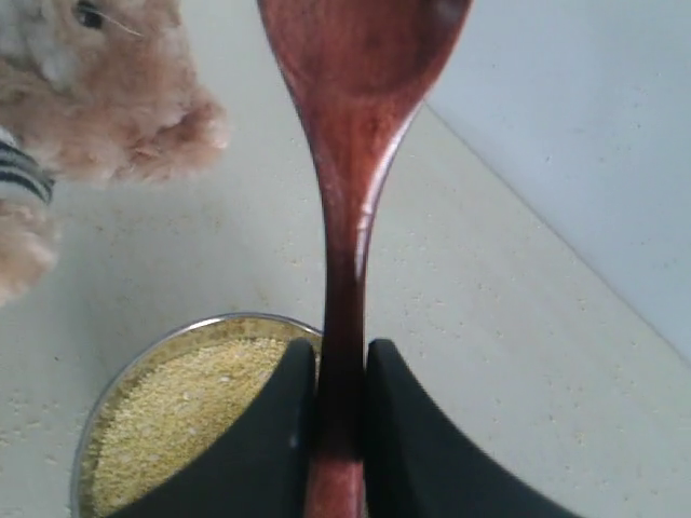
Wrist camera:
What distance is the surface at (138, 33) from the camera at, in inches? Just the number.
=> 9.0
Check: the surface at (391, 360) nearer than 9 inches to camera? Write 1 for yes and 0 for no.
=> 1
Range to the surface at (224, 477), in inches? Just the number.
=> 2.7
